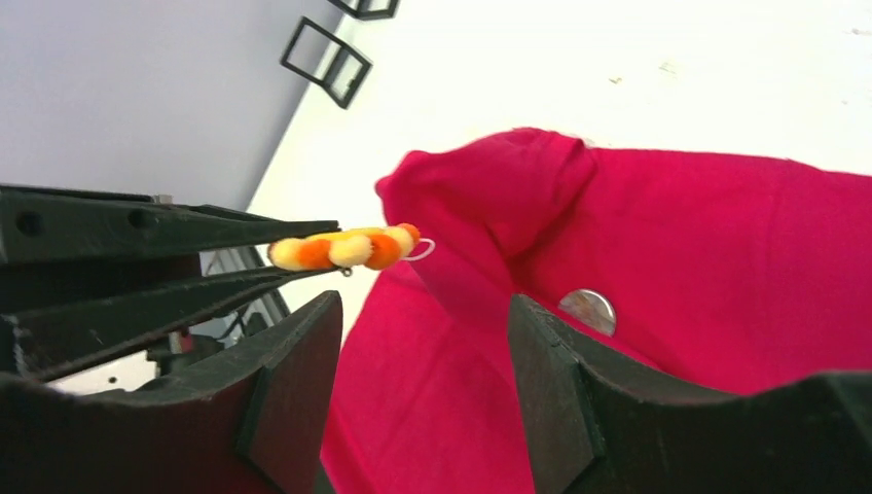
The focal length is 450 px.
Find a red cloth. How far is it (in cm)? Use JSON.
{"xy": [719, 241], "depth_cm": 28.2}
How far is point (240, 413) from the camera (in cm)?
6.8
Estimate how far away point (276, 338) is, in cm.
10.0
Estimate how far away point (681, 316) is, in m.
0.29
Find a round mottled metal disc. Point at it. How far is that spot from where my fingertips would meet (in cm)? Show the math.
Where the fingertips would meet: at (423, 301), depth ≈ 14.9 cm
Round mottled metal disc: at (585, 304), depth ≈ 33.0 cm
Forward = object depth - fingertip depth = 33.0 - 14.9 = 18.1 cm
Right of the fingertips ≈ 11.6 cm
Down from the fingertips ≈ 2.5 cm
Distance = sqrt(forward^2 + right^2 + down^2) = sqrt(18.1^2 + 11.6^2 + 2.5^2) = 21.6 cm
